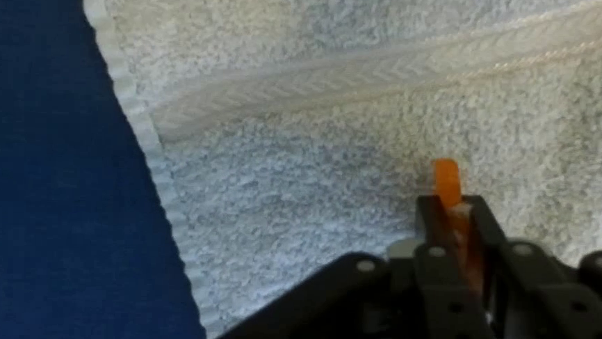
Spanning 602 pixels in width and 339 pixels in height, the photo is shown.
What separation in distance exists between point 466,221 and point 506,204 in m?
0.03

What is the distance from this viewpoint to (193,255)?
0.19 metres

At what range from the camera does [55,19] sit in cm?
17.5

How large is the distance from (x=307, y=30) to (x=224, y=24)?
1.04 inches

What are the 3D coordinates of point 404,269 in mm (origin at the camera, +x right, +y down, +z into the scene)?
(26, 25, 127)

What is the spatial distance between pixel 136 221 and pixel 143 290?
0.03m

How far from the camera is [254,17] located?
0.540ft

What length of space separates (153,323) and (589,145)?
0.556 ft

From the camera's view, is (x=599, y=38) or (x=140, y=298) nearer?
(x=599, y=38)

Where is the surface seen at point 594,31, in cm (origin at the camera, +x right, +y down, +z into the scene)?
(9.3, -4.4, 15.3)

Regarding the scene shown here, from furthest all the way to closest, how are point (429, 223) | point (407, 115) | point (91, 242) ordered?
point (91, 242), point (407, 115), point (429, 223)

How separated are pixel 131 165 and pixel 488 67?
0.13m

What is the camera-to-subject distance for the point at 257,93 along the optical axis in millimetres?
173

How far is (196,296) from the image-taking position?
193 millimetres

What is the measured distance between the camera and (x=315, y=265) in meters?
0.18

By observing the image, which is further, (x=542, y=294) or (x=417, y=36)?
(x=417, y=36)

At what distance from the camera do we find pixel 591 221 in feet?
0.55

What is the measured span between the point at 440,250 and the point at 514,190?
0.193 ft

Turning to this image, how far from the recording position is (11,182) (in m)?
0.19

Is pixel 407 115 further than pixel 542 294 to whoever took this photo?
Yes

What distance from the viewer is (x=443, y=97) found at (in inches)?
6.43

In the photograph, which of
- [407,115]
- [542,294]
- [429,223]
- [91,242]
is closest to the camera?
[542,294]

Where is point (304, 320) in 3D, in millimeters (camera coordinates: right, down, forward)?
(1, 30, 101)
